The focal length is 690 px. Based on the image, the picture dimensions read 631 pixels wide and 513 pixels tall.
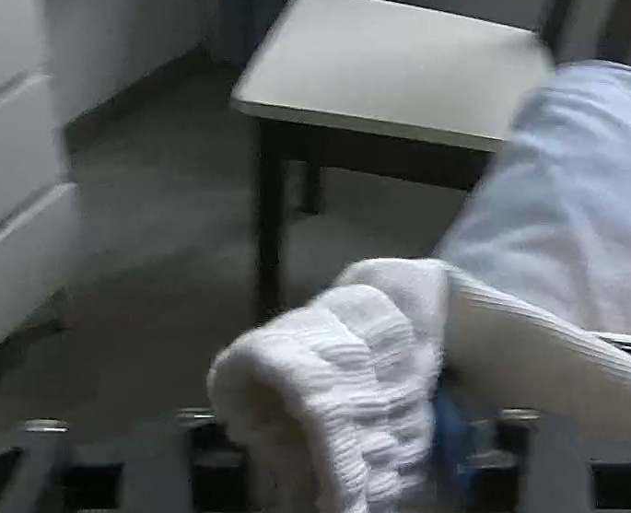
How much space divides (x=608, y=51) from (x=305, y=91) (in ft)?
1.186

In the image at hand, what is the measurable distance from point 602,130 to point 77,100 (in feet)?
4.179

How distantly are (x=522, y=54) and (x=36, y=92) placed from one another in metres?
0.670

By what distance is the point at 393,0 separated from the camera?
4.875 feet

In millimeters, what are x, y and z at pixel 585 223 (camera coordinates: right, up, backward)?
(108, 12, -260)

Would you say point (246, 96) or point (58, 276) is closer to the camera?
point (246, 96)

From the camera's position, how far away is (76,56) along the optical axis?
1.321 metres

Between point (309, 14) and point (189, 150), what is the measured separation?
53.1cm

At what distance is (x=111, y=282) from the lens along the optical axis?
3.743 feet

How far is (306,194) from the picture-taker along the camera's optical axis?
1.268 metres

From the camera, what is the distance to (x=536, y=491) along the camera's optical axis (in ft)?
0.252

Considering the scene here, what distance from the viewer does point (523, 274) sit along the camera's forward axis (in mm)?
247

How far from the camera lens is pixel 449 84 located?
33.10 inches

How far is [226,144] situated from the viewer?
143.8 cm

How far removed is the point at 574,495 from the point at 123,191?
1314 mm

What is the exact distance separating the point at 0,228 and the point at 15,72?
0.206m

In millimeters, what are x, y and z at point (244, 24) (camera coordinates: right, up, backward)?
(-175, 556, -1586)

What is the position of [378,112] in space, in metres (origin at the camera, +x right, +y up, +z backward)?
(0.072, 0.167, -0.786)

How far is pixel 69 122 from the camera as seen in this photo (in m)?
1.378
